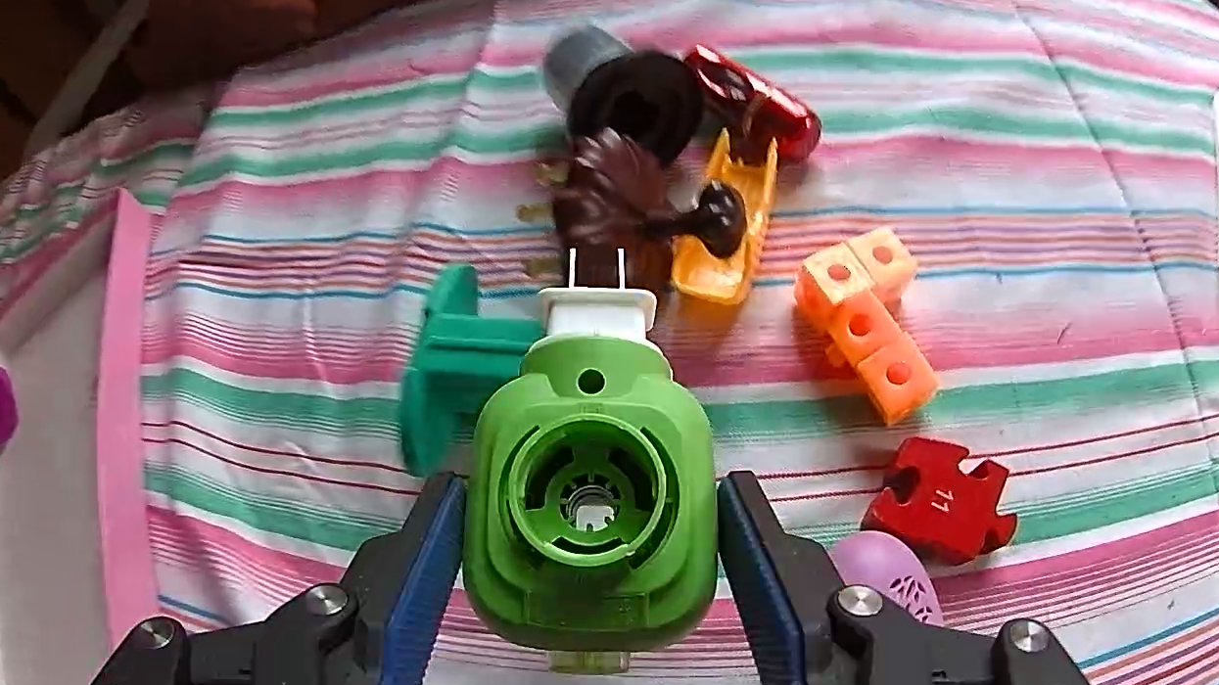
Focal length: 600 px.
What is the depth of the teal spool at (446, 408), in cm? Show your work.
Physical size ≈ 5.5 cm
Edge pixels: (420, 478), (483, 316)
Size in pixels = √((483 - 420)² + (478 - 316)²) = 174 px
Depth = focal length · physical size / size in pixels = 600 · 5.5 / 174 = 19.0 cm
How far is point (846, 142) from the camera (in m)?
0.237
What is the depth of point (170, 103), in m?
0.378
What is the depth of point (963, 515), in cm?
14.5
